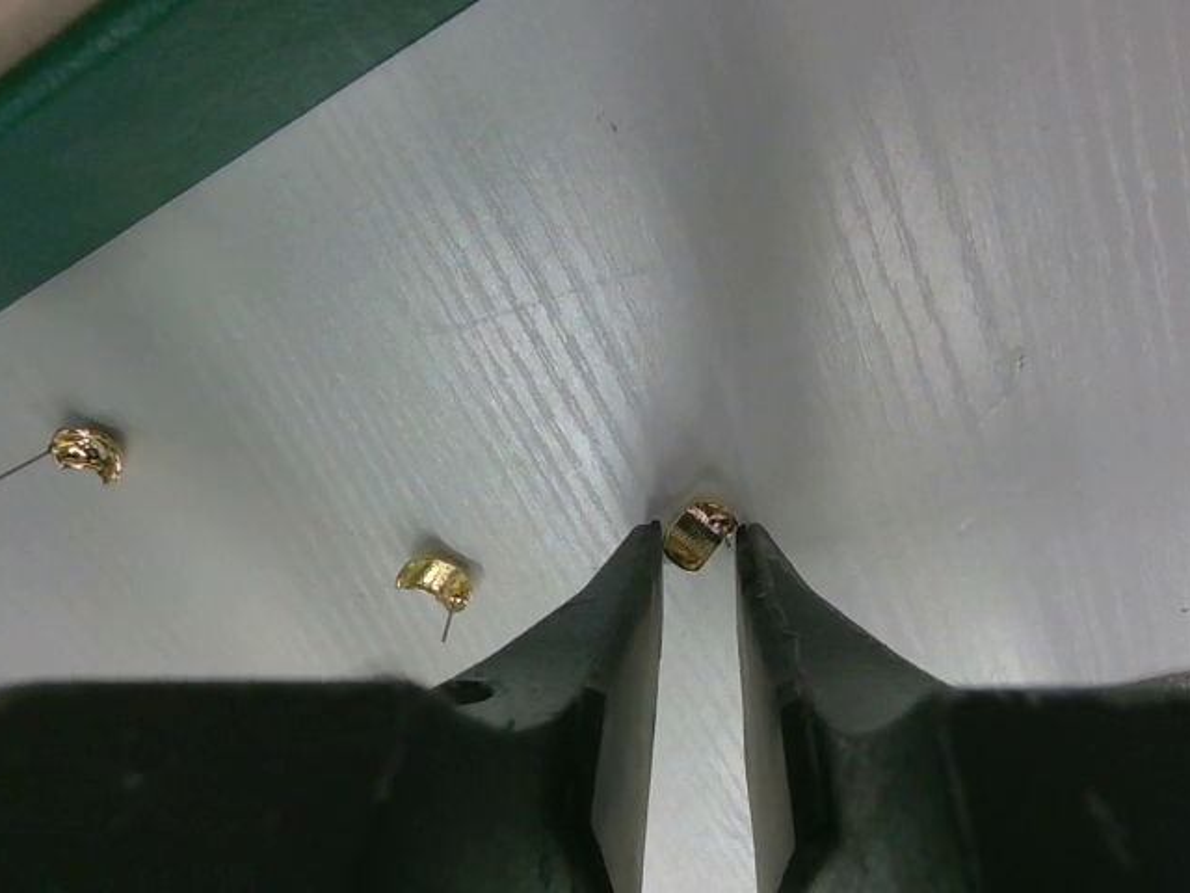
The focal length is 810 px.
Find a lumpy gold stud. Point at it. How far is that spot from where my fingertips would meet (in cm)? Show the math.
Where the fingertips would meet: pixel (695, 540), depth ≈ 15.0 cm
Lumpy gold stud: pixel (432, 575), depth ≈ 15.5 cm
Ahead = object depth − fingertip depth = 15.5 − 15.0 = 0.5 cm
Right of the fingertips ≈ -5.1 cm
Down from the fingertips ≈ 0.8 cm
Straight-line distance = √(ahead² + right² + down²) = √(0.5² + (-5.1)² + 0.8²) = 5.2 cm
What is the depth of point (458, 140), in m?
0.12
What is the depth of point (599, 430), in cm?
14.4
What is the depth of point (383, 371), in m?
0.14
